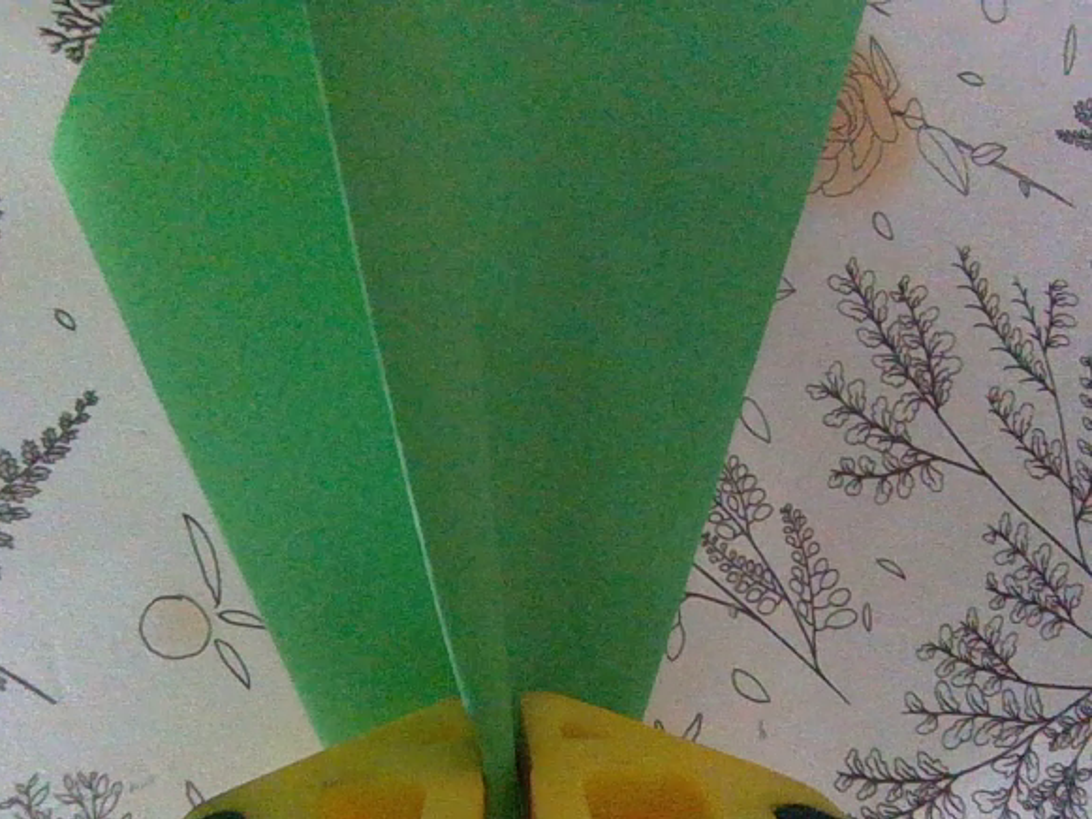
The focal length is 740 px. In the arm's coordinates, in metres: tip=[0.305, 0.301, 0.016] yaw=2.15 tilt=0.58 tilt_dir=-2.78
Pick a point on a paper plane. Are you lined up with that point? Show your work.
Paper plane: pixel (510, 339)
Spot straight below the gripper: (505, 729)
Error right in the image ≈ 0.001 m
Error up in the image ≈ 0.051 m
Image right, in the arm's axes = (cos(yaw), sin(yaw)) = (cos(2.15), sin(2.15)) = (-0.547, 0.837)
Image up, in the arm's axes = (-sin(yaw), cos(yaw)) = (-0.837, -0.547)
Move = error right × image right + error up × image up = 0.001 × (-0.547, 0.837) + 0.051 × (-0.837, -0.547) = (-0.043, -0.027) m
Target = tip + move = (0.305, 0.301) + (-0.043, -0.027) = (0.262, 0.274) m
Distance to move = √((-0.043)² + (-0.027)²) = 0.051 m
Lined up (within 0.02 m)? 0.051 ≥ 0.02, so no
